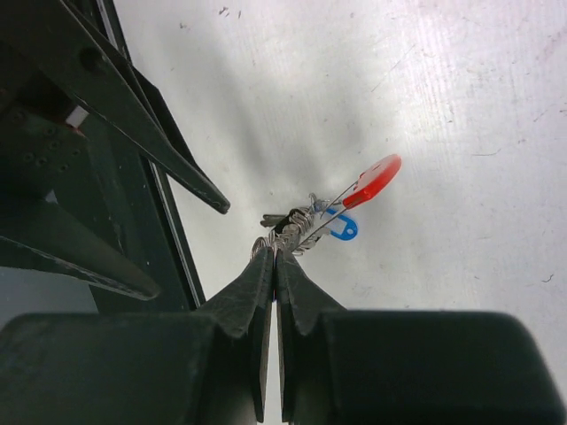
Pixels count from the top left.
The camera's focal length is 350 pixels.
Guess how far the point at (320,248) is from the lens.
33.1 cm
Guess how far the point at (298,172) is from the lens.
32.1 cm
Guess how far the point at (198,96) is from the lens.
33.2 cm
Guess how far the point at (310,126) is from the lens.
30.7 cm
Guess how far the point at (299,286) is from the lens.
9.9 cm
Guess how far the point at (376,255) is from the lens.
31.7 cm
